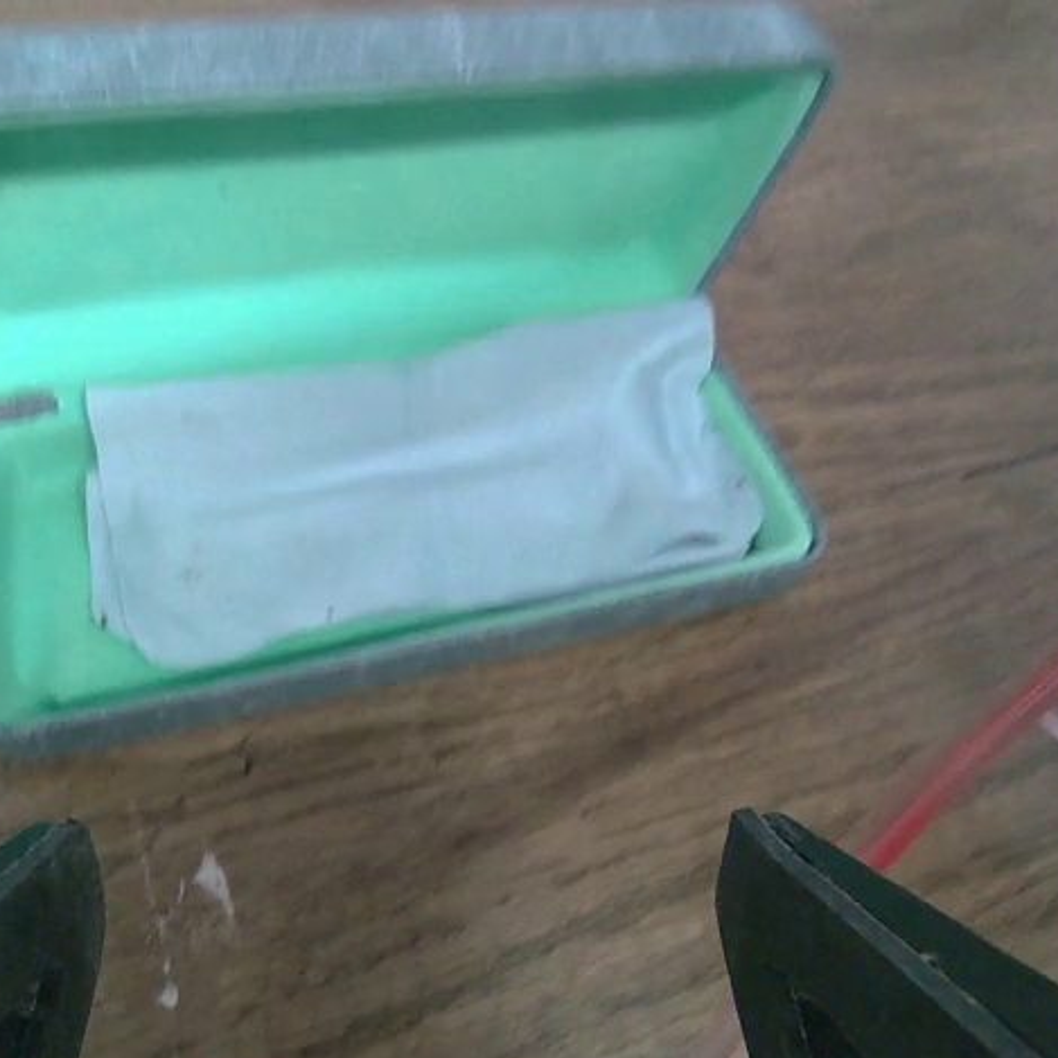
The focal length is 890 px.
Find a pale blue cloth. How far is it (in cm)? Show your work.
Position in the image: (398, 486)
Edge pixels: (88, 538), (725, 440)
Size in the image = √((725 − 88)² + (538 − 440)²) = 644 px
True size ≈ 13.4 cm
Depth = focal length × true size / size in the image = 890 × 13.4 / 644 = 18.5 cm
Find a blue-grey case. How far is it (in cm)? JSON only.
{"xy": [355, 364], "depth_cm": 17.9}
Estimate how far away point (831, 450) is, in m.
0.208
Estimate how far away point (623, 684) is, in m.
0.172
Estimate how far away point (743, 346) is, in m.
0.224
